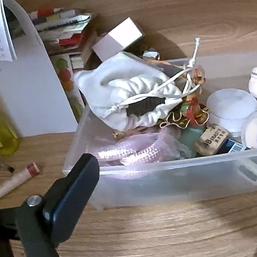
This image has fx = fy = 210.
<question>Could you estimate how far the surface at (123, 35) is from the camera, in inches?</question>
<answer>11.1 inches.</answer>
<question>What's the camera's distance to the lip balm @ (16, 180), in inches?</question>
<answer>10.2 inches.</answer>
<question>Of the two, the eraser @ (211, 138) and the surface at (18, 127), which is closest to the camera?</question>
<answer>The eraser @ (211, 138).</answer>
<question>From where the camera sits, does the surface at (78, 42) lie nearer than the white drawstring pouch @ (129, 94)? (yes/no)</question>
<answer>No.</answer>
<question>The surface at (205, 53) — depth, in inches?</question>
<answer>14.4 inches.</answer>
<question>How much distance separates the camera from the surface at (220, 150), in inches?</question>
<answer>8.5 inches.</answer>
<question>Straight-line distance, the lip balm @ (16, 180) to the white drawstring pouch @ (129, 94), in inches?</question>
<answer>8.0 inches.</answer>
